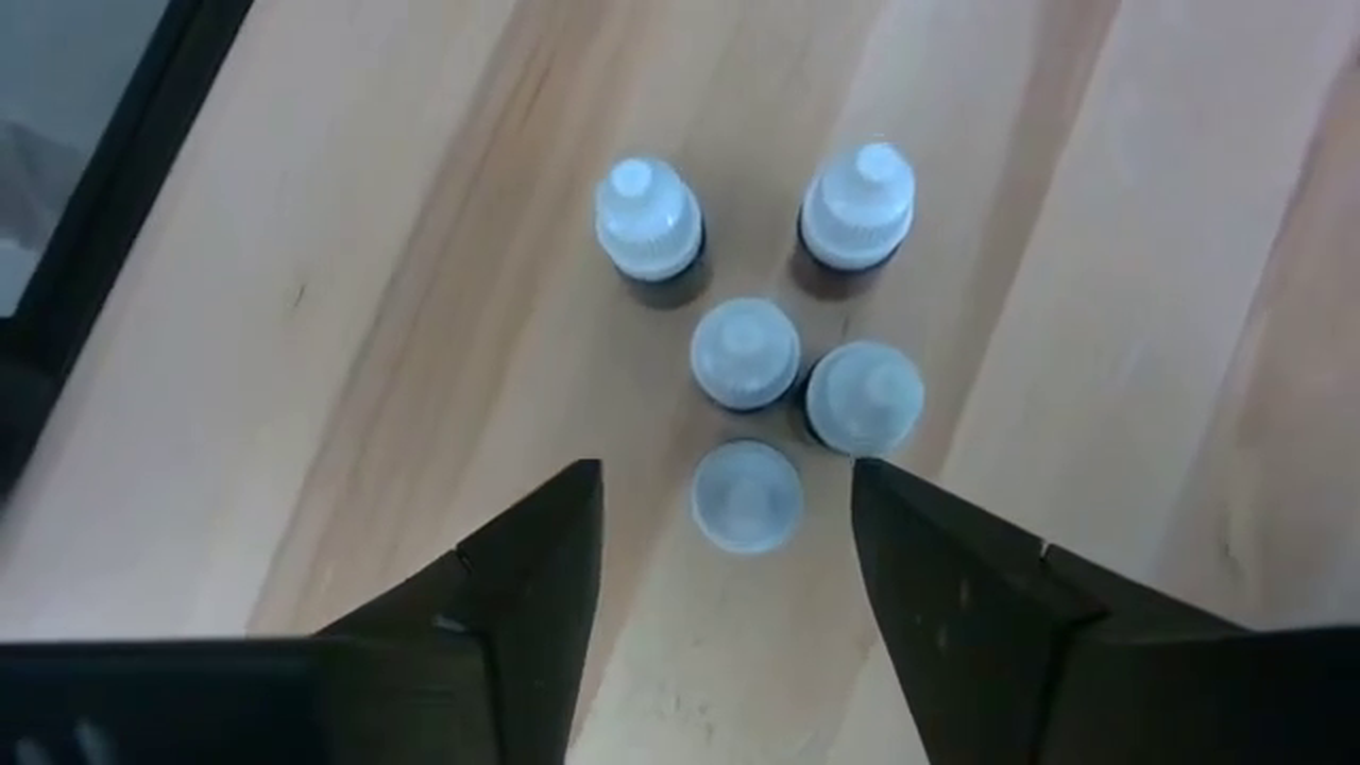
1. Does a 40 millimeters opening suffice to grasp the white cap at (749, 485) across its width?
yep
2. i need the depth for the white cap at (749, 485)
103 millimeters, roughly.
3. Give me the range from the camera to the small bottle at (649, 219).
About 106 millimeters.
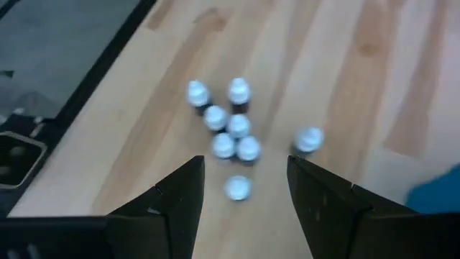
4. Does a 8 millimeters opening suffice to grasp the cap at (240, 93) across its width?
nope
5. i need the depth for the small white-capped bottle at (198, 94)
194 millimeters, roughly.
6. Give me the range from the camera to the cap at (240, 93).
About 191 millimeters.
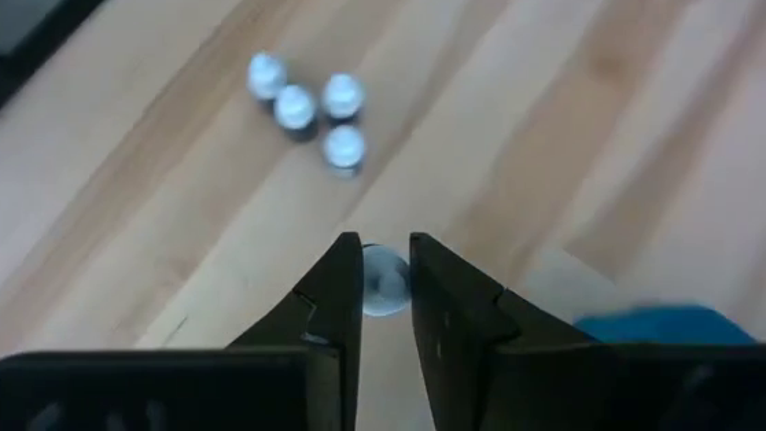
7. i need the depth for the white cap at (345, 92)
199 millimeters, roughly.
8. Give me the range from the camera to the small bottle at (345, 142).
About 201 millimeters.
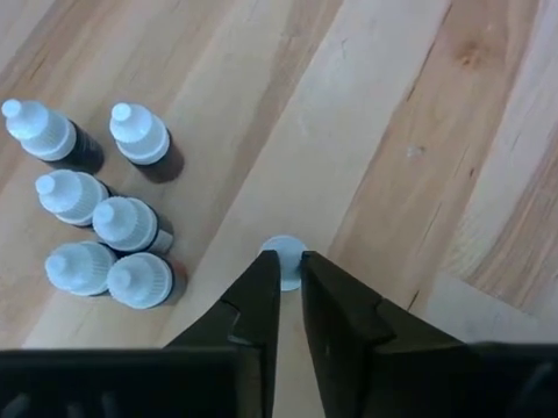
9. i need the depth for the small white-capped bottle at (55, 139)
131 millimeters, roughly.
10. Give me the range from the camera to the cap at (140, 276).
About 114 millimeters.
